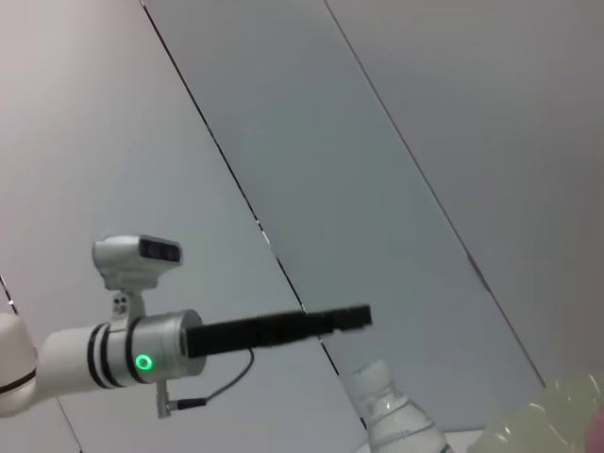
### What's the camera's distance to the spot at pixel <527, 235>, in m? Roughly is fine.
~0.58 m.

### What's the range from the camera to the spot at pixel <555, 54>, in m? Roughly is fine.
~0.50 m.

### Depth estimate for the spot at pixel <399, 417>, please. I need it in m. Roughly is fine.
~0.43 m.

